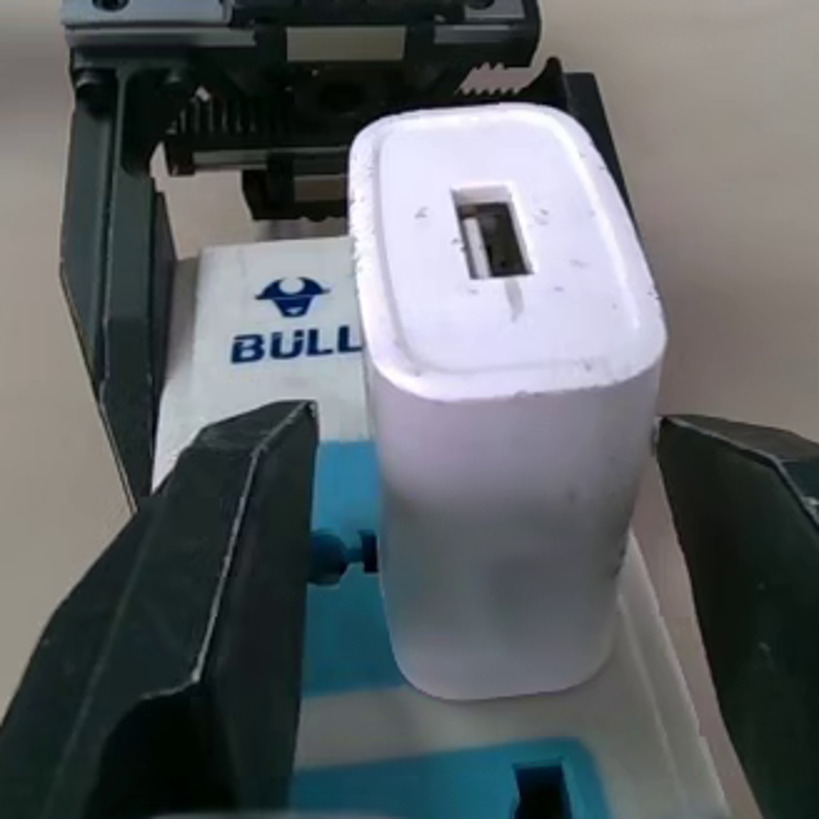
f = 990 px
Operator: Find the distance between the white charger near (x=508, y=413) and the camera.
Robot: Depth: 8.2 cm.
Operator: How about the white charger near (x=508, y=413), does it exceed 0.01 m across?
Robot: Yep
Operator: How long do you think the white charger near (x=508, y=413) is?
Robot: It's about 6.3 cm long.
